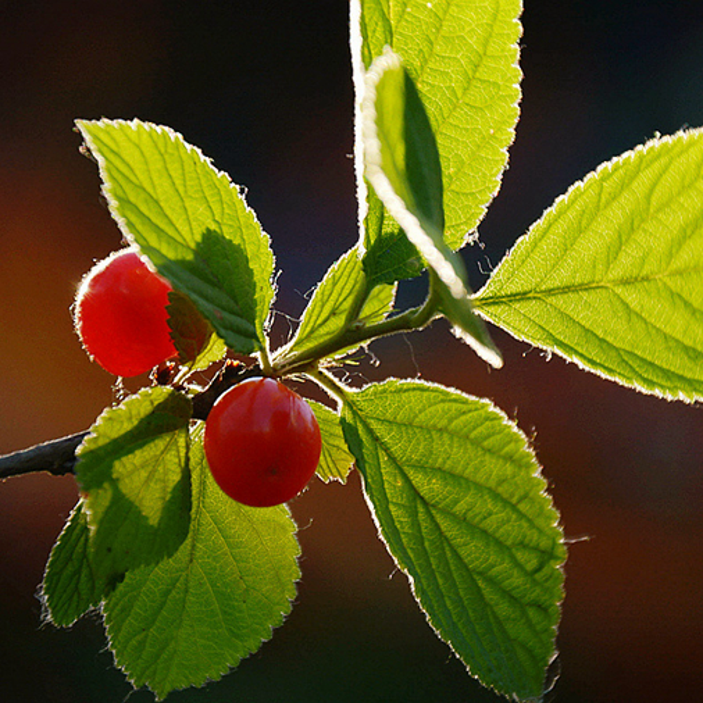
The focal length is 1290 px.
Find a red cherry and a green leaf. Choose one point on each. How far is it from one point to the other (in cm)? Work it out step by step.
Red cherry: pixel (261, 442), depth ≈ 12.3 cm
Green leaf: pixel (668, 274), depth ≈ 12.6 cm
Difference across the image ≈ 4.3 cm
Depth difference = 12.6 - 12.3 = 0.3 cm
Straight-line distance = √(difference across the image² + depth difference²) = √(4.3² + 0.3²) = 4.3 cm
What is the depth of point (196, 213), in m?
0.123
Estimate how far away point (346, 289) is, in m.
0.133
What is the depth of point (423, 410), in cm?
12.9
